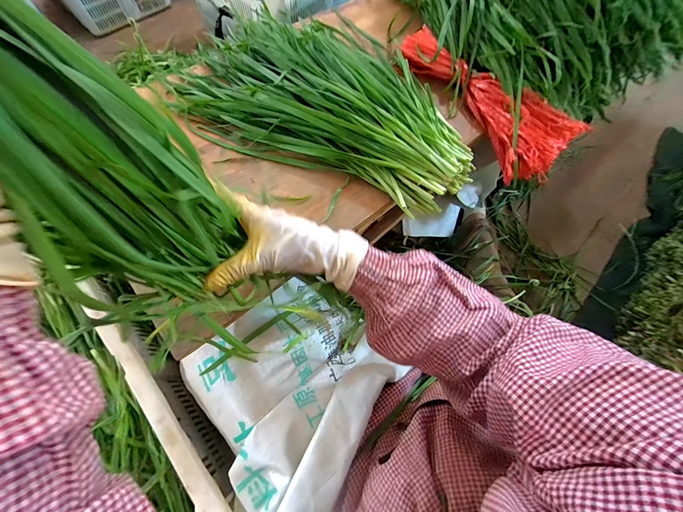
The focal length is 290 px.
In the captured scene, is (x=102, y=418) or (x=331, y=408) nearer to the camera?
(x=331, y=408)

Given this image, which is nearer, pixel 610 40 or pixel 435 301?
pixel 435 301

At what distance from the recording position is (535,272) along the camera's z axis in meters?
0.834

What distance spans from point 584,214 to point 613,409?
37.71 inches

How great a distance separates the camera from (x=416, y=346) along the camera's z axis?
28.2 cm

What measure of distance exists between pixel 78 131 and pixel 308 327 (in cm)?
38.0

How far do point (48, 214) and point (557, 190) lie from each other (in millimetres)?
1171

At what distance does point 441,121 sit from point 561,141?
6.78 inches

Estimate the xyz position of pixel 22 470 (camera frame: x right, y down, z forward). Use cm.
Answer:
(-14.1, 9.5, 12.7)

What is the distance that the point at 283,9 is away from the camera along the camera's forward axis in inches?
34.59

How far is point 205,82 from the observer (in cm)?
49.7

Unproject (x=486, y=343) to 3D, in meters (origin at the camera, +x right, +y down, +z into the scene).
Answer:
(0.140, 0.084, 0.276)

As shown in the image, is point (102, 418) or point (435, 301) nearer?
point (435, 301)

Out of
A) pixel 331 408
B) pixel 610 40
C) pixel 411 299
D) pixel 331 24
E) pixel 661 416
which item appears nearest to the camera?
pixel 661 416

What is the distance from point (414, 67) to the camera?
1.698 ft

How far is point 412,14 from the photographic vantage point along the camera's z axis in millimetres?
587

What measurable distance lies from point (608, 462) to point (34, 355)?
0.302 metres

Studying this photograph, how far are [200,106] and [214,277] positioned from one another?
1.158 feet

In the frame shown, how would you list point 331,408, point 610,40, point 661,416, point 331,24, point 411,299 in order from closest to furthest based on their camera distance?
point 661,416
point 411,299
point 331,408
point 610,40
point 331,24

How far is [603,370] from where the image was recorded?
0.200 m

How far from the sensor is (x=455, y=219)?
0.807m

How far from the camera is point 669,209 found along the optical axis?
836 millimetres

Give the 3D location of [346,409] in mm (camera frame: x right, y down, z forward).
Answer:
(6, 197, 369)
